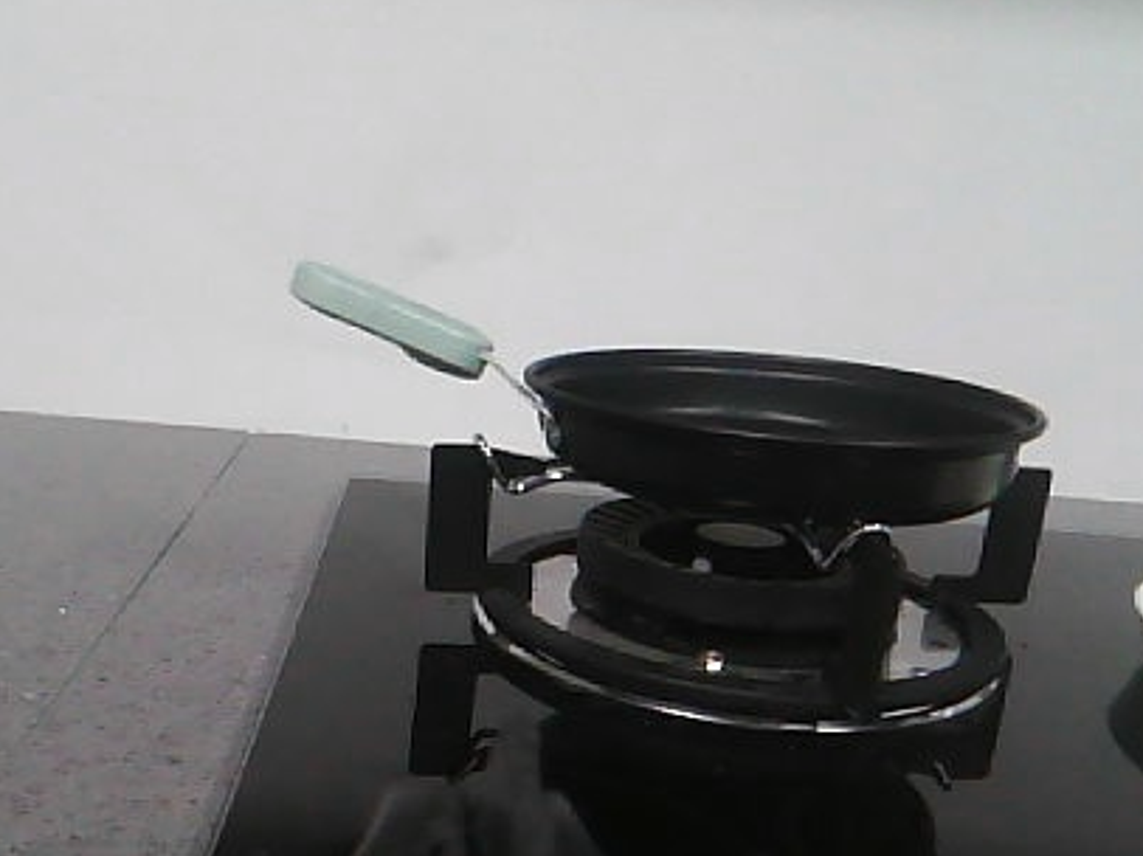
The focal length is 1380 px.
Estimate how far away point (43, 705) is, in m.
0.392
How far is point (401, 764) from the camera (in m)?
0.367
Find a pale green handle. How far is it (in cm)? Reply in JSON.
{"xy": [426, 333], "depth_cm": 38.9}
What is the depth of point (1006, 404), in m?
0.453
